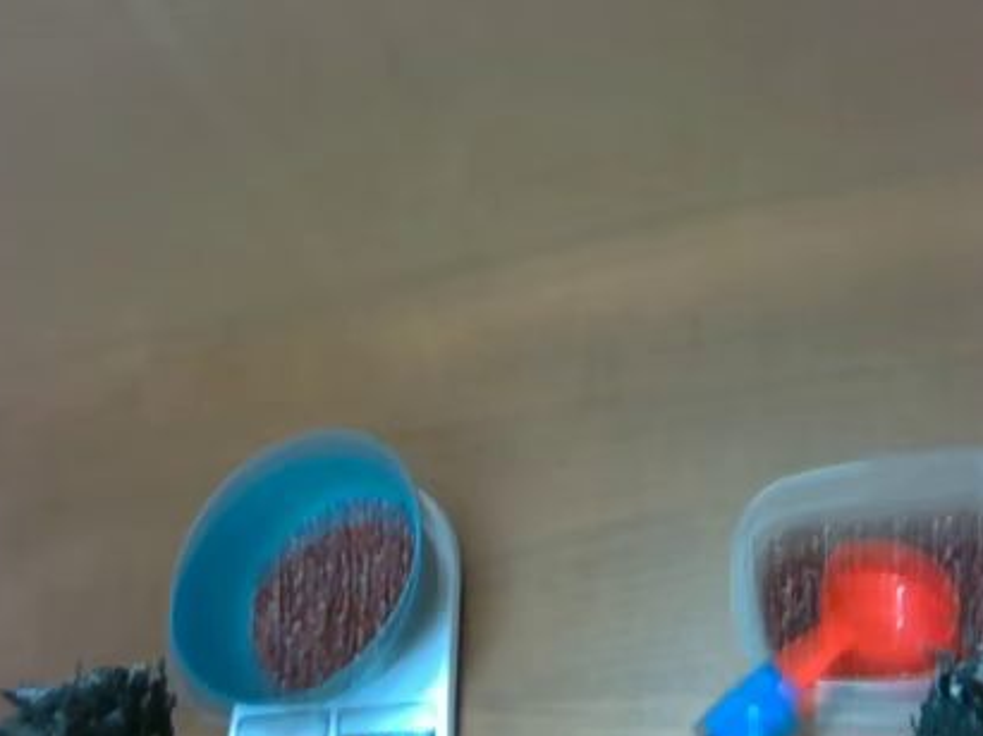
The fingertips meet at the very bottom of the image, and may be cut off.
> From the wrist camera view, is the blue bowl at column 331, row 467 on the gripper's left side?
Yes
> Please estimate how far the orange scoop at column 890, row 593 lies ahead of the gripper tips along its pointing axis. (Unit: metres) Number only.
0.240
> Distance of the container at column 917, row 486 from the gripper fingertips in metres? Number only.
0.369
> How much approach distance remains between the fingertips and the blue bowl at column 331, row 467 in metres? Number only.
0.376
> side-to-side offset of the orange scoop at column 890, row 593 from fingertips
(Unit: metres)
right by 0.167
